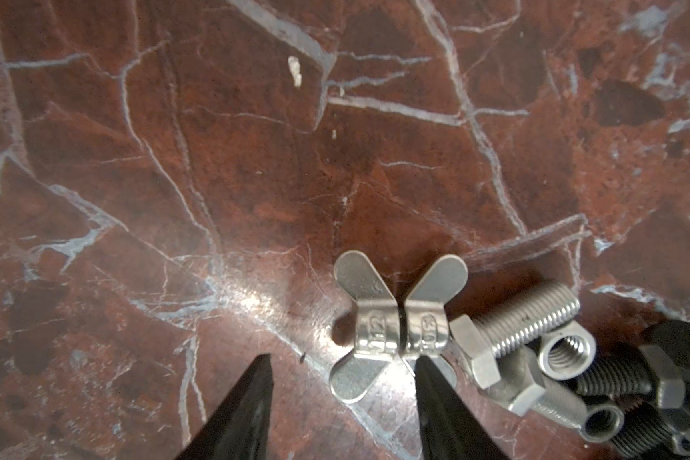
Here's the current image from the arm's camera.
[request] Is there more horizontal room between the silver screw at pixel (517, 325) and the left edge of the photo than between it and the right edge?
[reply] yes
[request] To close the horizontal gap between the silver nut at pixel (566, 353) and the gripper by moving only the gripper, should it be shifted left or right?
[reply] right
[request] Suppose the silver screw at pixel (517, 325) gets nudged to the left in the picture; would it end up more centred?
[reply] yes
